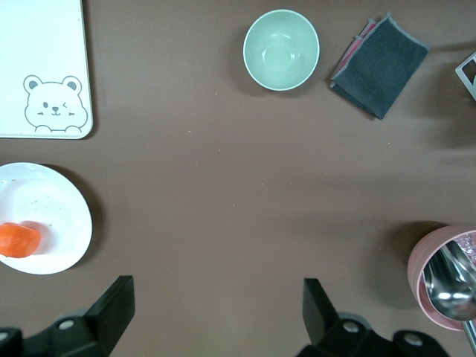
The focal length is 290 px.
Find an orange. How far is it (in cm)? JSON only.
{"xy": [20, 239], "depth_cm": 52.7}
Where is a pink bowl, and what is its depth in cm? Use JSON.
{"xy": [433, 241], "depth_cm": 50.2}
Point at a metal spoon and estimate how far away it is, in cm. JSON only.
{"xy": [450, 271], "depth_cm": 53.4}
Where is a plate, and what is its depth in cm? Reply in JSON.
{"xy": [40, 200], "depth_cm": 56.4}
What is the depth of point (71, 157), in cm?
54.6
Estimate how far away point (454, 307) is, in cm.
52.7
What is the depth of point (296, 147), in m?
0.537
